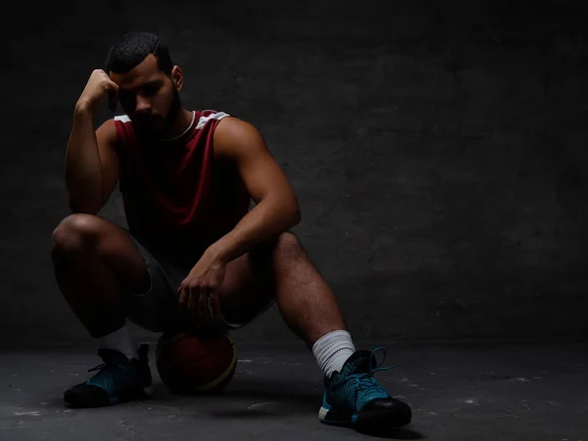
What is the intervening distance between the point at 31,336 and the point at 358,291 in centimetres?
153

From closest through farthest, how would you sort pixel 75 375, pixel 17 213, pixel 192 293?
pixel 192 293
pixel 75 375
pixel 17 213

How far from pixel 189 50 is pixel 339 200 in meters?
0.99

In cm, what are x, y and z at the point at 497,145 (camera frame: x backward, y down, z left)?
(-460, -35, -96)

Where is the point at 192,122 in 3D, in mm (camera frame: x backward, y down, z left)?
(-2922, -295, 305)

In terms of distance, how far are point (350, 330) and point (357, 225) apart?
1.61 feet

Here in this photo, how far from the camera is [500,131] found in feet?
15.1

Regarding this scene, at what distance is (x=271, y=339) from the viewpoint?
4539 mm

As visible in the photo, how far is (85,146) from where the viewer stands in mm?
2730

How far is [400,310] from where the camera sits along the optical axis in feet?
15.0

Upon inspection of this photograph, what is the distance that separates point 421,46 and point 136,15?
134cm

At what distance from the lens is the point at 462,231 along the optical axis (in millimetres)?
4590

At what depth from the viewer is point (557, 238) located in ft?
15.2

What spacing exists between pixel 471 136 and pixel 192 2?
146 centimetres

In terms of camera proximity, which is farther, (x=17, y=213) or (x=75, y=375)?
(x=17, y=213)

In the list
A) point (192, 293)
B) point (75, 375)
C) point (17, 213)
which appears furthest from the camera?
point (17, 213)

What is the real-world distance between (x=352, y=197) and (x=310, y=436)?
229cm

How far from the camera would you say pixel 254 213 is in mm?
2635

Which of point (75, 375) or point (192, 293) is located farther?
point (75, 375)

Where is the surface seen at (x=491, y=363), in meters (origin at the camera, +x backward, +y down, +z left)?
(-3.79, 0.56, -0.77)

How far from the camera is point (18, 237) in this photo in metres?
4.51

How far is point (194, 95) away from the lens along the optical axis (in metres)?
4.54

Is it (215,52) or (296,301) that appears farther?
(215,52)
